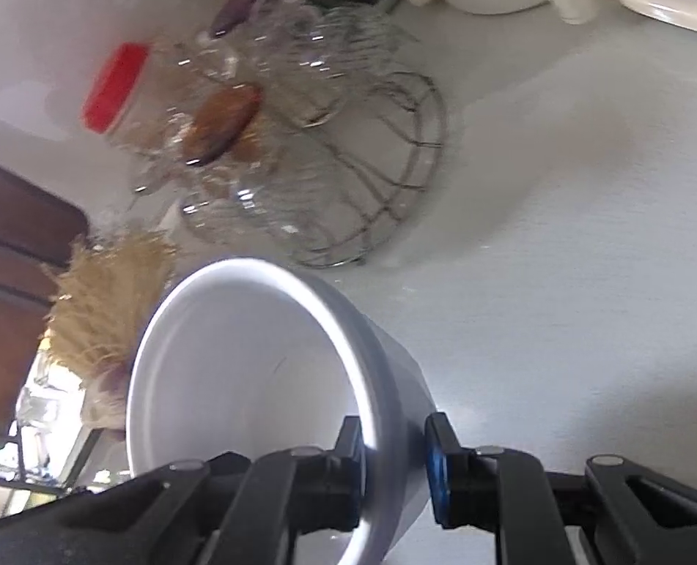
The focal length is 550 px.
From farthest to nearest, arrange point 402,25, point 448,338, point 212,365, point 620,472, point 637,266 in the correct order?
point 402,25
point 448,338
point 637,266
point 212,365
point 620,472

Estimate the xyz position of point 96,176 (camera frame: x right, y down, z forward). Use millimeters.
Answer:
(-282, -119, 550)

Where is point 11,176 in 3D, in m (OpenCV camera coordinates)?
(-0.348, -0.111, 0.472)

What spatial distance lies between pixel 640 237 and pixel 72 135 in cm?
53.2

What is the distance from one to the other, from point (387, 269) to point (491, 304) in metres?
0.083

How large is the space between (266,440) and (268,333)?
0.144 feet

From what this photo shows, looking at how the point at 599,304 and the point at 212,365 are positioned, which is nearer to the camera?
the point at 212,365

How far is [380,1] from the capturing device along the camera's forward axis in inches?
17.18

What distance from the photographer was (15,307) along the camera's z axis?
49.3 centimetres

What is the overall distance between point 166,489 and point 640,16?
0.343 m

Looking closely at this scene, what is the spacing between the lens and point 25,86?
1.495 feet

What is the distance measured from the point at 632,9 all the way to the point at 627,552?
0.296 m

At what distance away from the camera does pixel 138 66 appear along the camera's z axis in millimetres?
429

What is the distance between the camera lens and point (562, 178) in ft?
0.911

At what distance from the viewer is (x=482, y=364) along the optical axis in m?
0.277

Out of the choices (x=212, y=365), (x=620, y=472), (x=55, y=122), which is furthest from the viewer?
(x=55, y=122)

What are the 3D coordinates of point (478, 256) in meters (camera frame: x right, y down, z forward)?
(0.073, -0.015, 0.301)

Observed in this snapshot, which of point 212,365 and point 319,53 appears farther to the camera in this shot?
point 319,53

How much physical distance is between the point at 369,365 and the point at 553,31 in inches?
11.59

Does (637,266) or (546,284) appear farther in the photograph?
(546,284)

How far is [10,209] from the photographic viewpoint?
475 mm

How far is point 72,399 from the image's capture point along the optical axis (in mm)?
620

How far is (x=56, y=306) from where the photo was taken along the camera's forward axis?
0.426m
